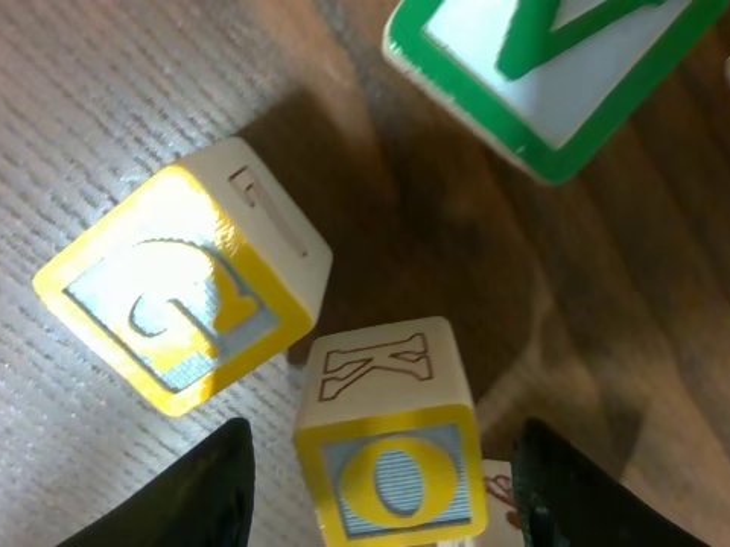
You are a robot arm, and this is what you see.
The camera depth at the surface at (613, 380) is 10.9 cm.
In camera coordinates, the surface at (540, 450) has a depth of 8.0 cm.
For the surface at (339, 427) versus the surface at (411, 287), the deeper object is the surface at (411, 287).
The camera sees the surface at (102, 35) at a depth of 8.6 cm.
The surface at (3, 198) has a depth from the camera of 9.7 cm.
